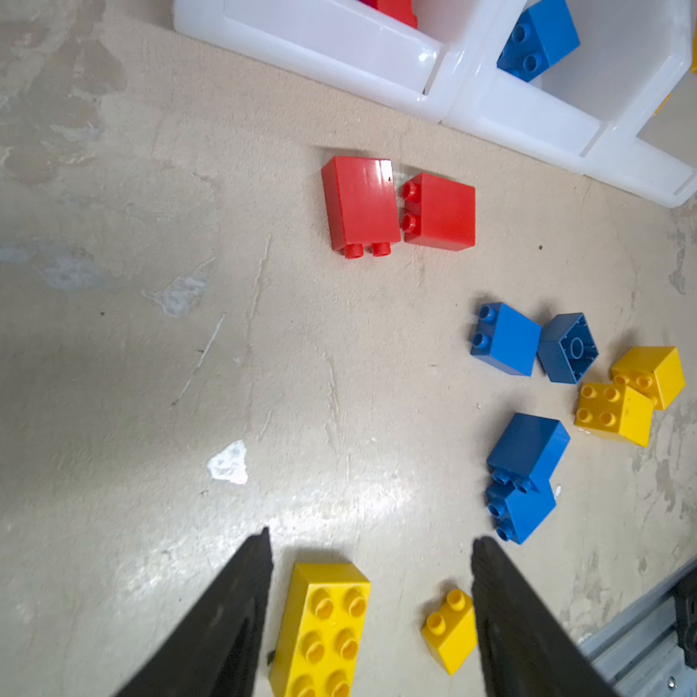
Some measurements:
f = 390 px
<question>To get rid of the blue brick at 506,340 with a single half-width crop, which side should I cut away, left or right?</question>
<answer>Right</answer>
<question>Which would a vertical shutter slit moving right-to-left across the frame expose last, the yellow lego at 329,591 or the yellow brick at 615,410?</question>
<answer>The yellow lego</answer>
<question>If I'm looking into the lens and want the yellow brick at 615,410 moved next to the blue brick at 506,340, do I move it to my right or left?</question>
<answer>Right</answer>
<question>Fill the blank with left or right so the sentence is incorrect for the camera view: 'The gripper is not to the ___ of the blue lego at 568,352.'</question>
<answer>Left</answer>
